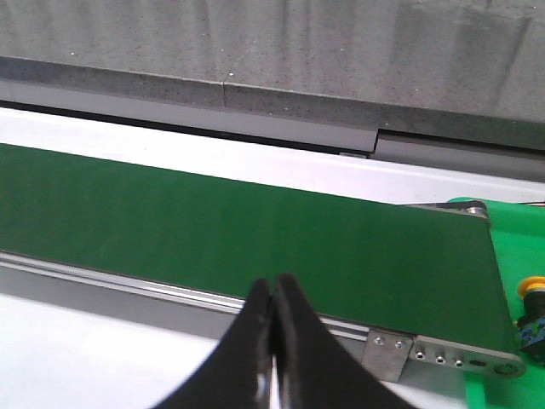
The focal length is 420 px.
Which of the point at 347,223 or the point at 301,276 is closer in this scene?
the point at 301,276

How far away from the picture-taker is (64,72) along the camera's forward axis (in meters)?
0.628

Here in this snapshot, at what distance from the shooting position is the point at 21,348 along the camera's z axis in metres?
0.378

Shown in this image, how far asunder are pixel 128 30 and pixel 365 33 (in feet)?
1.333

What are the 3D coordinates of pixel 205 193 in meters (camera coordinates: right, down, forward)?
(-0.068, -0.001, 0.440)

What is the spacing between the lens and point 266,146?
63.2cm

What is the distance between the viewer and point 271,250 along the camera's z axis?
384 mm

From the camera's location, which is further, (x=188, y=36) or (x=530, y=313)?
(x=188, y=36)

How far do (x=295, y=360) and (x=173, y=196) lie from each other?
37.8 centimetres

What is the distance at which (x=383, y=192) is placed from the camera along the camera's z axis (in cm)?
55.6

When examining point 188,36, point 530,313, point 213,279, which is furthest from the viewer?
point 188,36

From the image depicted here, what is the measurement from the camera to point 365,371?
0.232 feet

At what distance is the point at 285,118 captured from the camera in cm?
60.9

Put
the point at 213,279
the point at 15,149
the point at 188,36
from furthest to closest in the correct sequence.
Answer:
1. the point at 188,36
2. the point at 15,149
3. the point at 213,279

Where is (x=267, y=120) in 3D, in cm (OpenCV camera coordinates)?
(-0.3, -10.9, 61.7)

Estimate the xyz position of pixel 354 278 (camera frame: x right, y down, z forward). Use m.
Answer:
(0.073, 0.072, 0.362)

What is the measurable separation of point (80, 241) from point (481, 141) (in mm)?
491

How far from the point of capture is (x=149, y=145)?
2.041 feet

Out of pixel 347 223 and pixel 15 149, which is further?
pixel 15 149

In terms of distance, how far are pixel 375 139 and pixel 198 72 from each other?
0.890 ft

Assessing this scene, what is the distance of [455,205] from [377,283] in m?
0.145

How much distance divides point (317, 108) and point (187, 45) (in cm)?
25.2

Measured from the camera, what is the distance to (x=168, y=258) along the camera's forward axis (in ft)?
1.225
